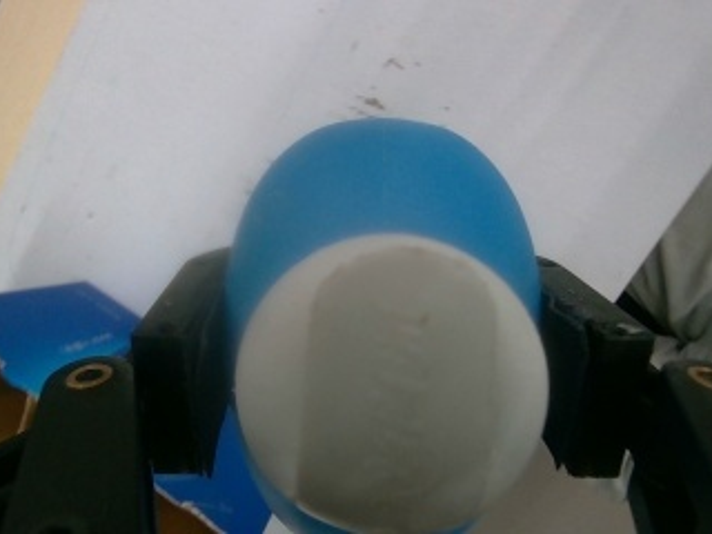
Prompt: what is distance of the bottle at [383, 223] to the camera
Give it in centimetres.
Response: Maybe 7.2 centimetres.

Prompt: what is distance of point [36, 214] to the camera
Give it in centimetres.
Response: Maybe 41.8 centimetres.

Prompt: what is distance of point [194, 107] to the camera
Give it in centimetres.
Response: Maybe 39.6 centimetres.

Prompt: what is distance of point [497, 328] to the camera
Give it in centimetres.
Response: Maybe 6.8 centimetres.

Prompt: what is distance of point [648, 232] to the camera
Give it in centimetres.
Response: Maybe 37.7 centimetres.

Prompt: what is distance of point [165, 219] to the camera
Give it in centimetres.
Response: Maybe 40.7 centimetres.

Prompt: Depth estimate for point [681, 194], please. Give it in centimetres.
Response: 37.3 centimetres from the camera.

